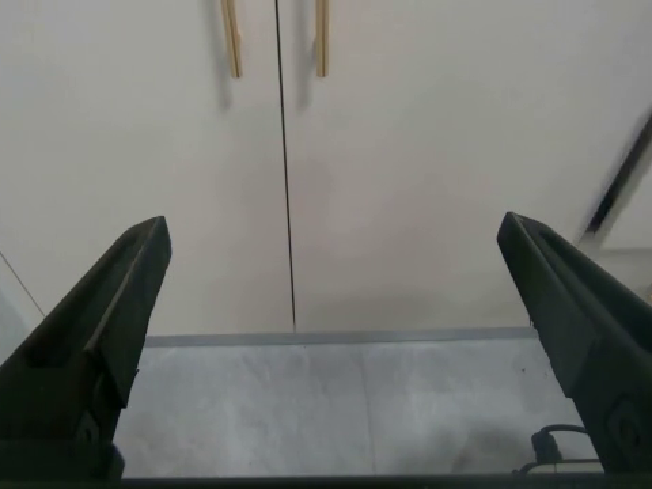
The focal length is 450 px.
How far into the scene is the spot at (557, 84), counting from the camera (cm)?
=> approx. 44.7 centimeters
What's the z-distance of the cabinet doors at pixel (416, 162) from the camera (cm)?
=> approx. 50.1 centimeters
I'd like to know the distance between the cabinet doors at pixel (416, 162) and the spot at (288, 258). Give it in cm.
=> approx. 20.8 centimeters
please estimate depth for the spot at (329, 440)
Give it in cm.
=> approx. 69.2 centimeters
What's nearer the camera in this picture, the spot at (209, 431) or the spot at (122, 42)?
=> the spot at (122, 42)
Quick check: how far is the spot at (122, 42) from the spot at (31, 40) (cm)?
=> approx. 8.0 centimeters
